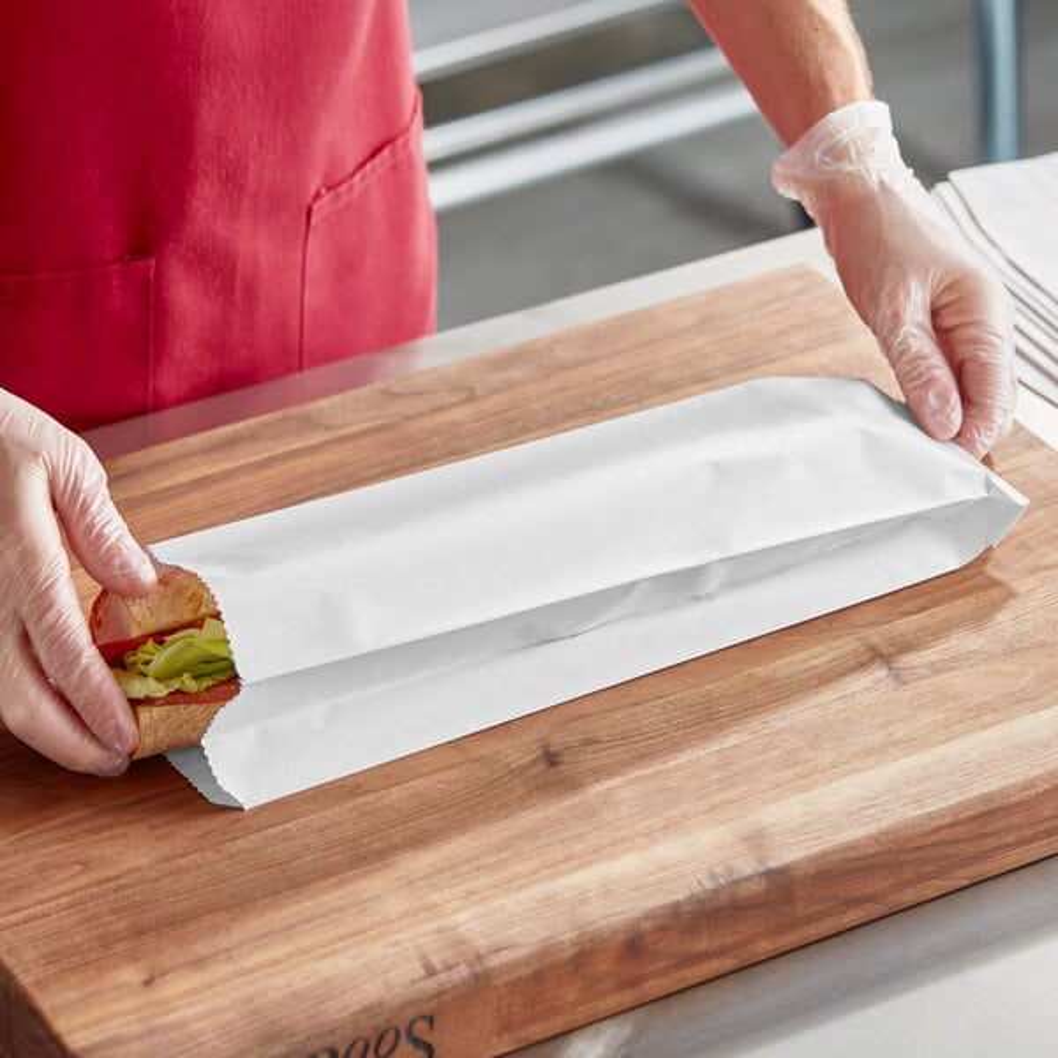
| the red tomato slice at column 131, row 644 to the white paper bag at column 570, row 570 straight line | 19 cm |
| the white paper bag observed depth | 119 cm |
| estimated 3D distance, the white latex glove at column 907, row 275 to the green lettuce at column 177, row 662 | 40 cm |
